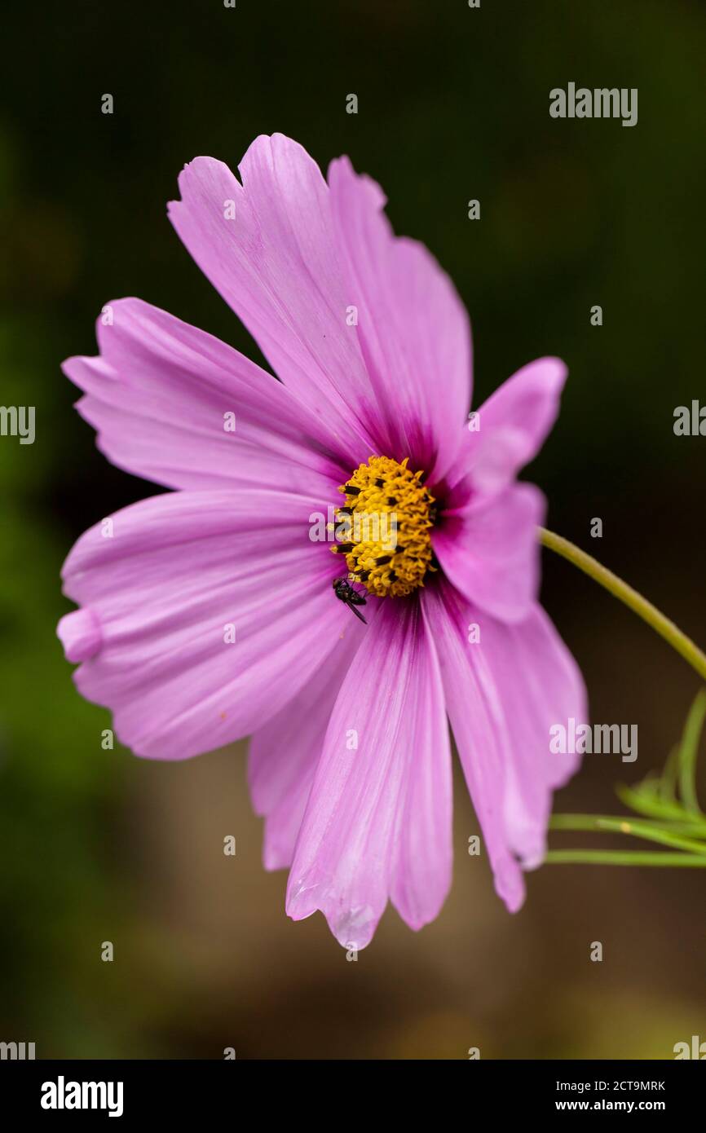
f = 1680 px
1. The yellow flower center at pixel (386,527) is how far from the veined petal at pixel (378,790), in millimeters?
24 mm.
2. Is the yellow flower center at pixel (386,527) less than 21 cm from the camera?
Yes.
